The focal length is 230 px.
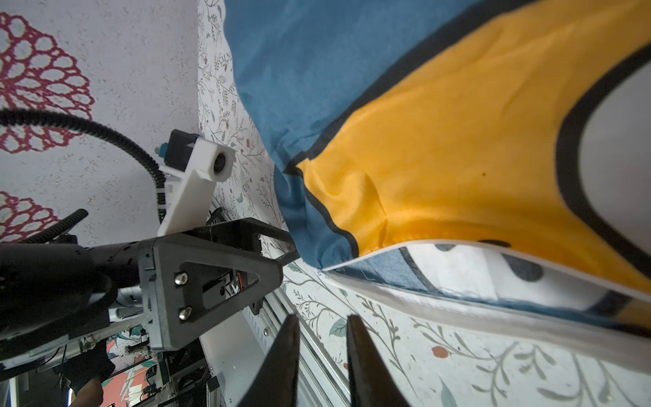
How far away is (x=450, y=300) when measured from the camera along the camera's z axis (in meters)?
0.139

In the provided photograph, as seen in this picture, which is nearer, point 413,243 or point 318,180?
point 413,243

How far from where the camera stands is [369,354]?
7.2 centimetres

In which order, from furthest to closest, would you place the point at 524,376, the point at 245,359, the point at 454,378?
the point at 245,359, the point at 454,378, the point at 524,376

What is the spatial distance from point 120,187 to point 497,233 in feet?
2.151

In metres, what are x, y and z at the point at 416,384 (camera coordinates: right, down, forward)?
(0.068, 0.124, 0.165)

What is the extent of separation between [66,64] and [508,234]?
62.8cm

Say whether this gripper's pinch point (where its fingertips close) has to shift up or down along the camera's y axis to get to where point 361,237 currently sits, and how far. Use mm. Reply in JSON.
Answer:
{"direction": "up", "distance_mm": 26}

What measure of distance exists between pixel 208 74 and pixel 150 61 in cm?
11.9

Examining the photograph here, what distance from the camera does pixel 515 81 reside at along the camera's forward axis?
8.5 cm

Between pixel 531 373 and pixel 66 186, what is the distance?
0.698m

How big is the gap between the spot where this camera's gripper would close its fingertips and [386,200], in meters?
0.078

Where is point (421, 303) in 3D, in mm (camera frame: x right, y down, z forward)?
(67, 65, 155)

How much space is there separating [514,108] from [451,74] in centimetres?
2.7

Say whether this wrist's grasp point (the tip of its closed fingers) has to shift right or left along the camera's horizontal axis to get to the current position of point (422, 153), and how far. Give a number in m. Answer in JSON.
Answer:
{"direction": "right", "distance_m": 0.048}

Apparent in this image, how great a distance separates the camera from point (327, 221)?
173 millimetres

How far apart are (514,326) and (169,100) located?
616 millimetres

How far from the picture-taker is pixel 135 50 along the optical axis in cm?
42.4

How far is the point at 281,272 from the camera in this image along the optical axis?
16.6 cm

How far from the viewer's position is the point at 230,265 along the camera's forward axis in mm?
153

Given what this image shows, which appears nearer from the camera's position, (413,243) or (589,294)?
(589,294)

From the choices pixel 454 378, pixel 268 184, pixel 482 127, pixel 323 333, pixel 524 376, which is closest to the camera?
pixel 482 127

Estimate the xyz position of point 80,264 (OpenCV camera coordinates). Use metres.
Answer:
(-0.172, 0.042, 0.161)

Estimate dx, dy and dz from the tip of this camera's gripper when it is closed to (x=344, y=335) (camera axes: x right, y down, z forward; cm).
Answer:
(2.0, 6.9, 12.1)

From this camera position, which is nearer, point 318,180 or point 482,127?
point 482,127

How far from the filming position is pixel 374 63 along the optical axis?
97 mm

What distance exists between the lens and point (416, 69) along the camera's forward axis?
0.305 ft
